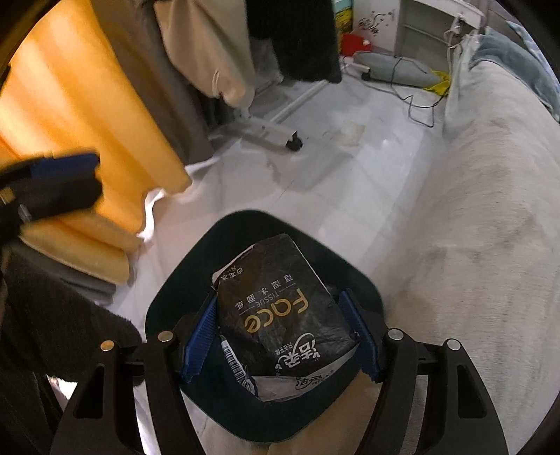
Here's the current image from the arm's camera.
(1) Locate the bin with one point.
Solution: (362, 279)
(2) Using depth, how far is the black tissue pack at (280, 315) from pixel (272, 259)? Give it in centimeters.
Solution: Approx. 3.0 centimetres.
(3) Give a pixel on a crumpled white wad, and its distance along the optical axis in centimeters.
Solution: This image doesn't seem to have a crumpled white wad in it.
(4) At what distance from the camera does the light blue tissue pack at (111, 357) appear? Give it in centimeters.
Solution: There isn't a light blue tissue pack in this view.
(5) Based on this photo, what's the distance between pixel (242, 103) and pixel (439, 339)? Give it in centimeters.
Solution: Approx. 44.5 centimetres.
